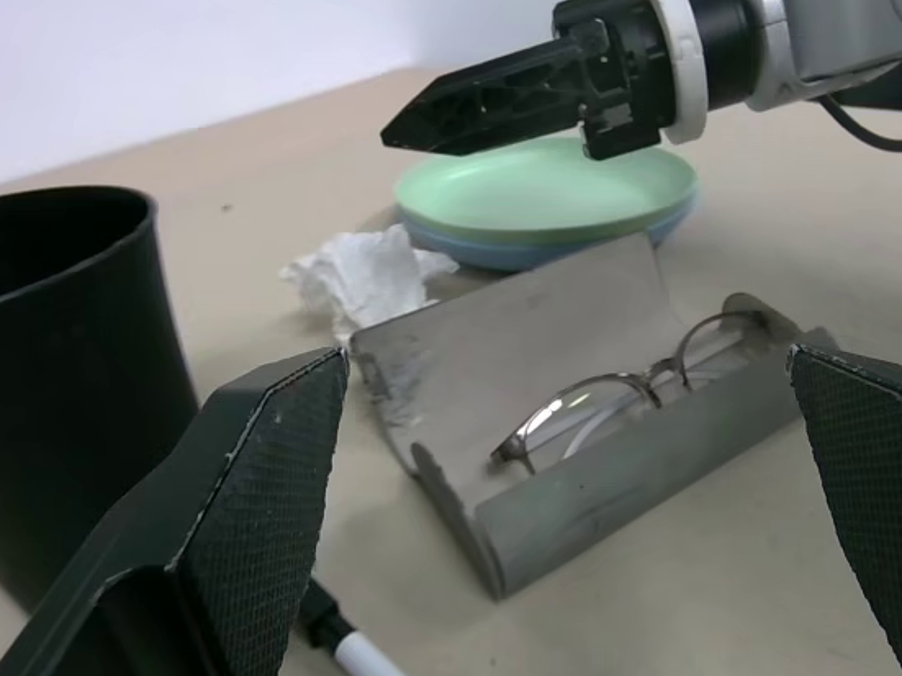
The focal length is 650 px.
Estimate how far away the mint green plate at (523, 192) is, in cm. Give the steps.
True span ≈ 18.1 cm
Edge pixels: (398, 202), (695, 180)
Apparent span = √((695 − 398)² + (202 − 180)²) = 298 px
Distance = focal length × true span / apparent span = 650 × 18.1 / 298 = 39.5 cm
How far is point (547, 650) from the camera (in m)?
0.172
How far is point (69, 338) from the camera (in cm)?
13.6
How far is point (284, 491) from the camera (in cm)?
7.5
